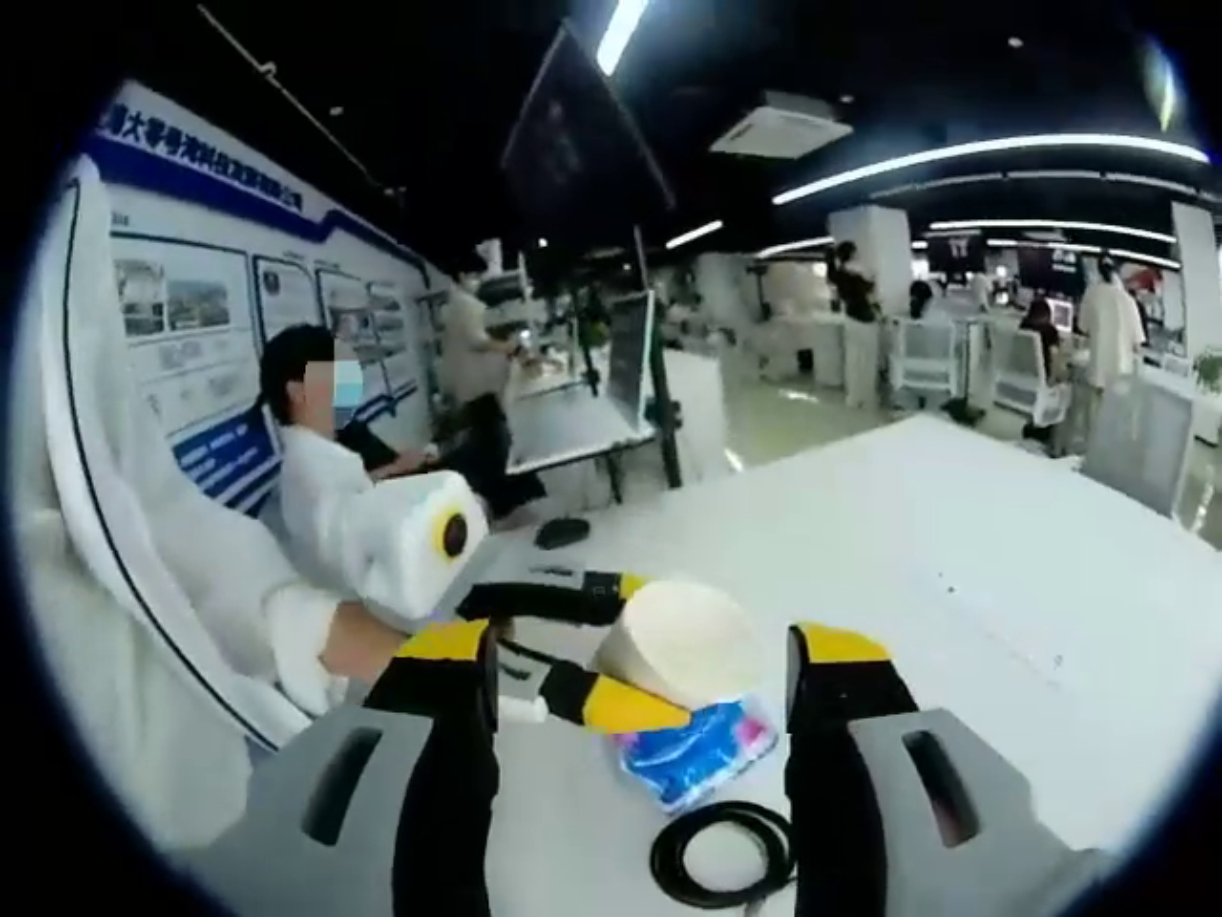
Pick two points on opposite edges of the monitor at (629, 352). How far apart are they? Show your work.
Physical size ≈ 23.8 cm
Opposite edges: (624, 414), (634, 294)
Size in pixels = √((634 - 624)² + (414 - 294)²) = 120 px
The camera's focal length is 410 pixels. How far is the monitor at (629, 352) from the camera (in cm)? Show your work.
Distance from the camera = focal length × physical size / size in pixels = 410 × 23.8 / 120 = 81.3 cm
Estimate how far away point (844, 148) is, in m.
2.791
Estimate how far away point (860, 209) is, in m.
4.060
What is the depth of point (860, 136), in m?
2.486
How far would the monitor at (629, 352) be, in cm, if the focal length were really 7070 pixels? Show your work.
Distance from the camera = focal length × physical size / size in pixels = 7070 × 23.8 / 120 = 1402.2 cm
